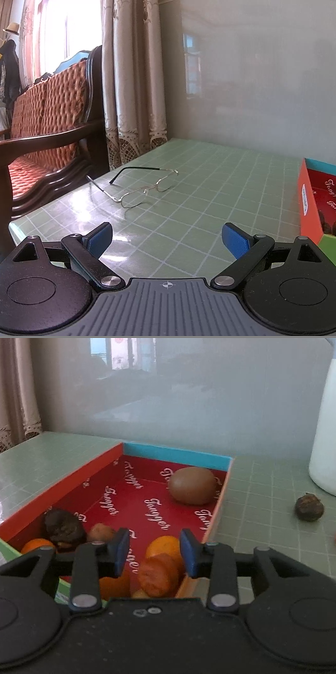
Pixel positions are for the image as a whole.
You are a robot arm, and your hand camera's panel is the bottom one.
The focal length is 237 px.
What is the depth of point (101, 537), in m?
0.21
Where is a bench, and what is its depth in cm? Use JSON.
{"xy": [271, 516], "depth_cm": 27.5}
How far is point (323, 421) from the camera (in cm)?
29.3
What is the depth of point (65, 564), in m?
0.08
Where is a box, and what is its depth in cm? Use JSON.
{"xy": [59, 490], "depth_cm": 25.0}
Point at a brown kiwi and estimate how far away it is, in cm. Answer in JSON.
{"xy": [192, 485], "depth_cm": 28.5}
